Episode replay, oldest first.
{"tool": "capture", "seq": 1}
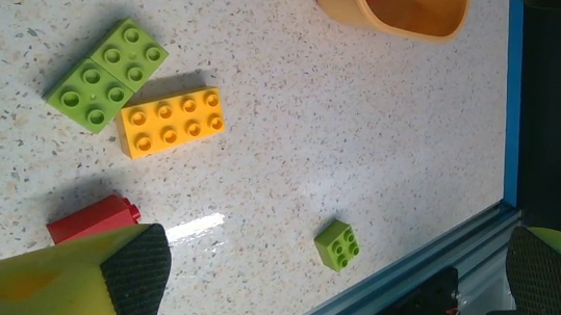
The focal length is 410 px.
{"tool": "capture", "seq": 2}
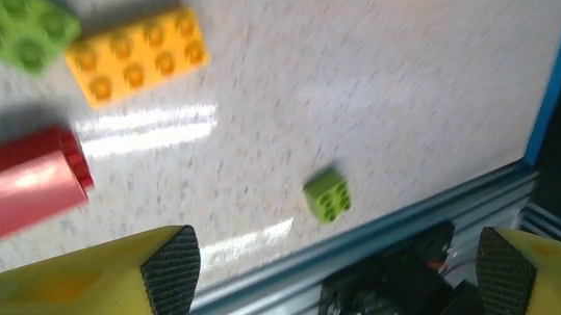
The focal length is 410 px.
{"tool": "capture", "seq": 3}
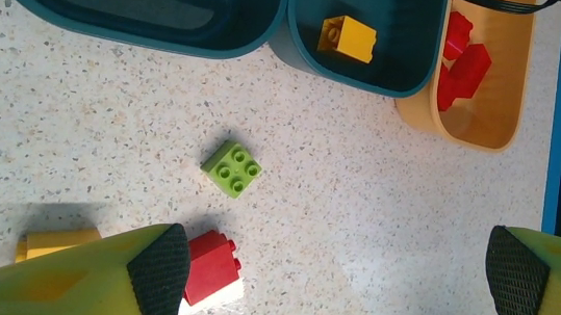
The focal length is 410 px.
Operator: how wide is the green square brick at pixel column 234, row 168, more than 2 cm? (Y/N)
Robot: Y
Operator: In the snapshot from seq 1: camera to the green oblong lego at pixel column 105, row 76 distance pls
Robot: About 22.9 cm
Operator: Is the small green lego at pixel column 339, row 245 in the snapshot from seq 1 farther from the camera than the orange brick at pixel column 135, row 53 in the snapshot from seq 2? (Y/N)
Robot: Y
